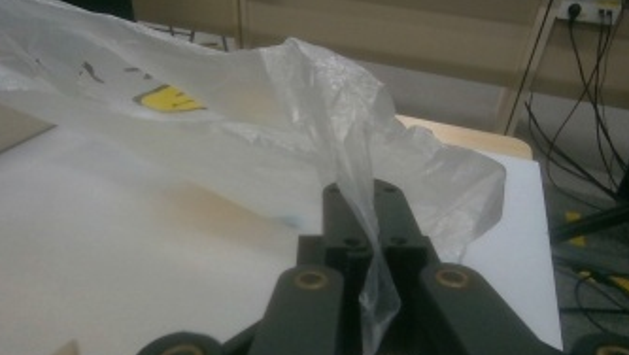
point (55,157) z distance from camera: 42.6 cm
point (622,321)/point (609,123) closer to camera: Point (622,321)
lens-to-point (125,308) distance: 27.5 cm
farthest of point (578,148) and point (478,308): Point (578,148)
